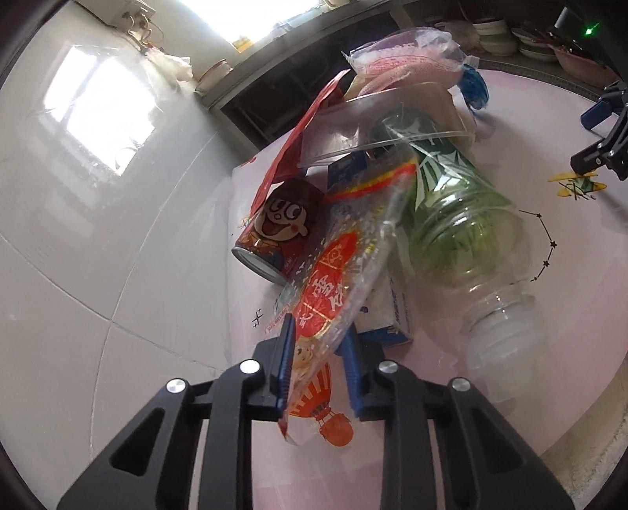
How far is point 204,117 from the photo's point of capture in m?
0.771

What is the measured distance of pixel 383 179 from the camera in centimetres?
14.1

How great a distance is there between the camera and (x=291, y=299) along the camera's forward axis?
6.41 inches

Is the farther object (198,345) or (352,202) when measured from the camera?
(198,345)

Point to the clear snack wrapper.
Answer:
[342, 271]

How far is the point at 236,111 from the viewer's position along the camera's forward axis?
1.146 metres

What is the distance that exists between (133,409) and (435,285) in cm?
25.5

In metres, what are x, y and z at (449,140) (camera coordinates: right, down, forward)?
(0.095, -0.087, 0.134)

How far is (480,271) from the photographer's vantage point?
130mm

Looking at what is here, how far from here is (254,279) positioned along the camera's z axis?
0.269 meters

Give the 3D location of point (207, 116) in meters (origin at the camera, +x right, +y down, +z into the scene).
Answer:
(-0.451, -0.624, 0.808)

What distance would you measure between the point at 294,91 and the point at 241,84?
0.443 meters

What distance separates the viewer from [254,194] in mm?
416

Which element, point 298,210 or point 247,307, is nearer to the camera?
point 298,210

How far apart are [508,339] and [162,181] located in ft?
1.553

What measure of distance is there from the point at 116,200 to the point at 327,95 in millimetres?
288

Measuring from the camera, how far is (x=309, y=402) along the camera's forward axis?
0.485 ft

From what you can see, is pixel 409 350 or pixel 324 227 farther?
pixel 324 227
